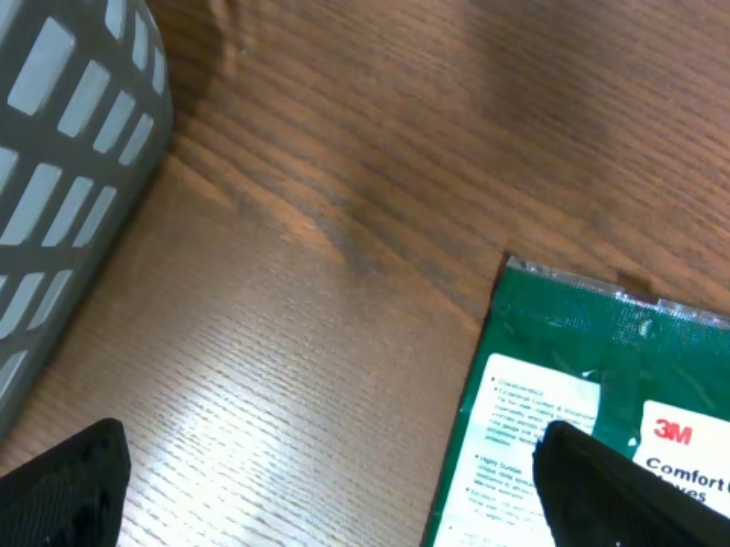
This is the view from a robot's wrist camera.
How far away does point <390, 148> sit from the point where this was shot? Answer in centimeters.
23.6 centimeters.
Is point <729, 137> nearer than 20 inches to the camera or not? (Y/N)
Y.
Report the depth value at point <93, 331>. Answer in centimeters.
22.9 centimeters.
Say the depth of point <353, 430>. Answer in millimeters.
231 millimeters.
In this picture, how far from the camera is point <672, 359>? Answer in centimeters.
22.7 centimeters.
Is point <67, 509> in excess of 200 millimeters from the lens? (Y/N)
N.
